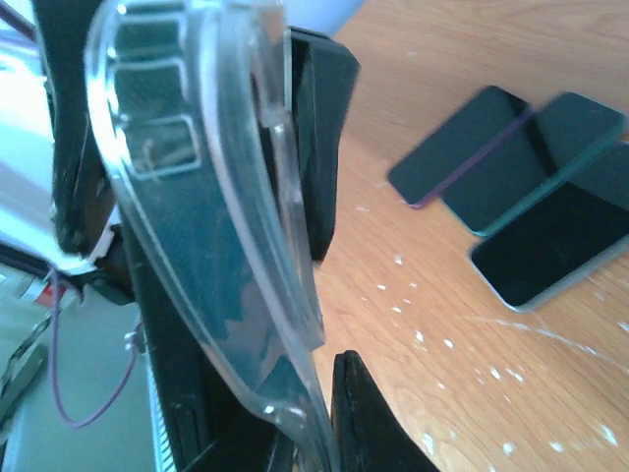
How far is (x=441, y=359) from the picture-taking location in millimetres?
306

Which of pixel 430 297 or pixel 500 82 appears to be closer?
pixel 430 297

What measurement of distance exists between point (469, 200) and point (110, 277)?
16.19 inches

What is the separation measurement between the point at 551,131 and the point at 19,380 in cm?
99.3

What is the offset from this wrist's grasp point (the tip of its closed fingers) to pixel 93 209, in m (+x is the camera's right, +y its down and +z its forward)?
(-0.060, -0.039, 0.005)

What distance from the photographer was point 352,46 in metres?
0.629

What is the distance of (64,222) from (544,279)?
30.0cm

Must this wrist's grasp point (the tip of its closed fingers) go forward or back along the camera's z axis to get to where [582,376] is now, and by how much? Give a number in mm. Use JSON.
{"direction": "forward", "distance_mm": 151}

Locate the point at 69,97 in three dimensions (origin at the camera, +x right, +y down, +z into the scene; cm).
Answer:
(-6.0, -3.3, 9.3)

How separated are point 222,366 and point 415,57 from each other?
54.2cm

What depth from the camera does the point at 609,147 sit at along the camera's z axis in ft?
0.966

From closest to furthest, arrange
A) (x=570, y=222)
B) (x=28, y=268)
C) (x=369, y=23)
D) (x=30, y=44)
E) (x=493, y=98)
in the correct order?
1. (x=30, y=44)
2. (x=570, y=222)
3. (x=493, y=98)
4. (x=369, y=23)
5. (x=28, y=268)

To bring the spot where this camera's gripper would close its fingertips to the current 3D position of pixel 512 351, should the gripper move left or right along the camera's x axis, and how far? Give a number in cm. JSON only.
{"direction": "right", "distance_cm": 14.3}

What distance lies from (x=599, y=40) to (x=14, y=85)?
18.78 inches

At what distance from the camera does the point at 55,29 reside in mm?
99

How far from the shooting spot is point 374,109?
512 millimetres

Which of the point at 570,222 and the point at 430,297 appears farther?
the point at 430,297

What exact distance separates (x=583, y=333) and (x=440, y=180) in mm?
182

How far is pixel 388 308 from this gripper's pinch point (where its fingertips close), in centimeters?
27.2

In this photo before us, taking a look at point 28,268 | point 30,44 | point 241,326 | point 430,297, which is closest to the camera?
point 241,326

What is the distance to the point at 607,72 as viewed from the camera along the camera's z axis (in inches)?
13.25

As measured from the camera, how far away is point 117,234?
0.469m

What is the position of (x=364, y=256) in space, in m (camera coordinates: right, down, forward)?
(0.052, 0.023, 0.404)

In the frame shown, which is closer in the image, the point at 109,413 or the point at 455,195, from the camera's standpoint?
the point at 455,195

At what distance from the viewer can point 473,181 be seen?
35.7 centimetres

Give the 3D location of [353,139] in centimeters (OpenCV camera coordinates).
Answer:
(5.2, -12.6, 50.9)

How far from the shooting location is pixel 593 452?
0.227 metres
